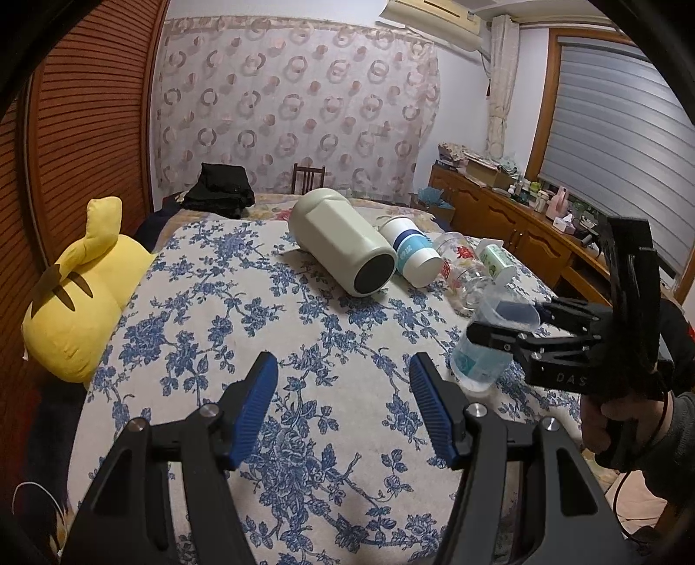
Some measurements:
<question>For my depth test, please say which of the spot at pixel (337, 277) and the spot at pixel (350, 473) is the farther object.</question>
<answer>The spot at pixel (337, 277)</answer>
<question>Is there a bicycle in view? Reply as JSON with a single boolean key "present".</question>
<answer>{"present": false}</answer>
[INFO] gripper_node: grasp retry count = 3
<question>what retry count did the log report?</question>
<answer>3 retries</answer>
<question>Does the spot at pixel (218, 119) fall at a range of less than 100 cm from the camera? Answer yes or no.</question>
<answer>No</answer>
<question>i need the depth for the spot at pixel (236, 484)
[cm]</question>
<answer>12.3 cm</answer>
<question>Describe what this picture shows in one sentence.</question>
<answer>A gripper camera looks over a table with a blue floral cloth and several containers lying on it, while a hand at the right holds another black gripper by a clear cup, in a room with curtains and wooden furniture.</answer>
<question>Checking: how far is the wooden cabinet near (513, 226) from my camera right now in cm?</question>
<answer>137.9 cm</answer>
